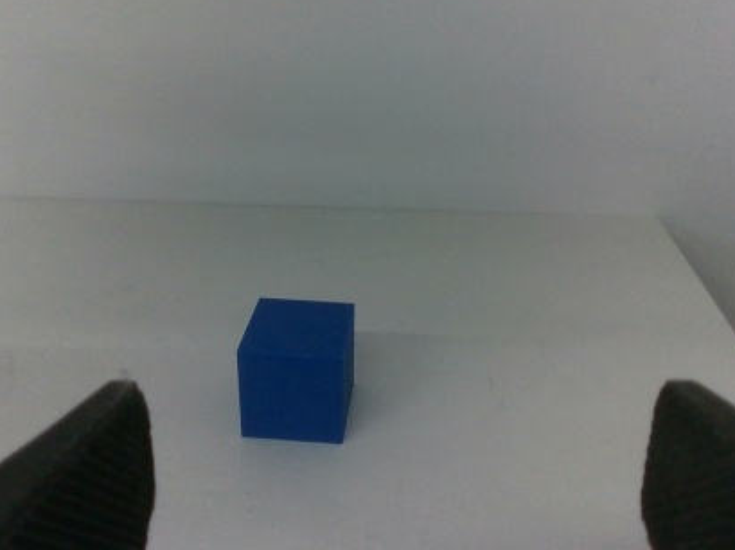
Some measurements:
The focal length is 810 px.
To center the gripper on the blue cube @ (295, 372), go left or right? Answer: left
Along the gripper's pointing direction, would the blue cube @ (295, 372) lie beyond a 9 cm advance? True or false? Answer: true
